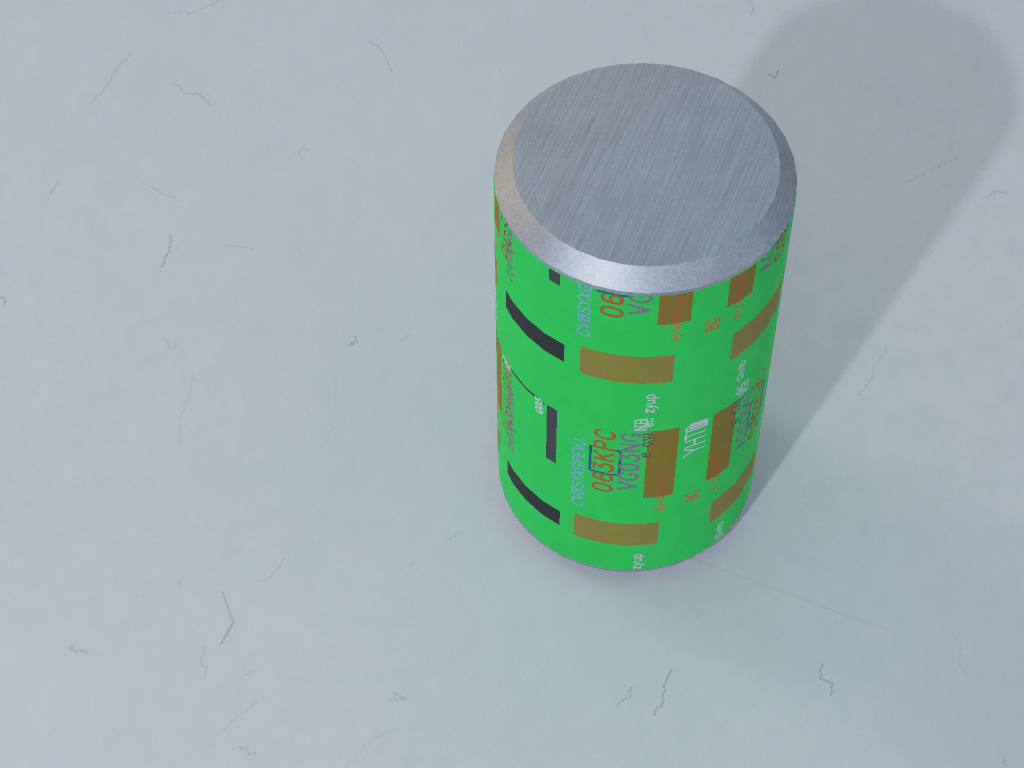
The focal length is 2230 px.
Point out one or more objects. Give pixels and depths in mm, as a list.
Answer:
- can [636,309]: 472 mm

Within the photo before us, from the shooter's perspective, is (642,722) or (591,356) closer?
(591,356)

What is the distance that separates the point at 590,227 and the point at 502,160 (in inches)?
1.11

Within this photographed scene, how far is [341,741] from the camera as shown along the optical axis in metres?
0.537

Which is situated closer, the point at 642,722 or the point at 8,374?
the point at 642,722

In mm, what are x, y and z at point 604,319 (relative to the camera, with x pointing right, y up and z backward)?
(20, 14, -477)

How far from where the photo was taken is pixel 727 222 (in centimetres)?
47.3

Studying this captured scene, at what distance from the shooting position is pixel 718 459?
1.739ft

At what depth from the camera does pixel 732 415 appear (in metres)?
0.518

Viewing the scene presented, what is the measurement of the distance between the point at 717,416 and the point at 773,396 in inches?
3.37

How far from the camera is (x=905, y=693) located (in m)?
0.544

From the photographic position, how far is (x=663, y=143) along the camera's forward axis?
1.594 ft

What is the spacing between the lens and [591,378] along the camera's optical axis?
1.625 feet

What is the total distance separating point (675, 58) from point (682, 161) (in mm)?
192

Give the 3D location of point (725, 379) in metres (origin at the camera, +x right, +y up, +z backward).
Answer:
(0.048, 0.001, -0.502)

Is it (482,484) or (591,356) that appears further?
(482,484)

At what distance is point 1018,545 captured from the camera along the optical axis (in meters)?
0.569

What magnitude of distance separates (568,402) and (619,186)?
0.182ft
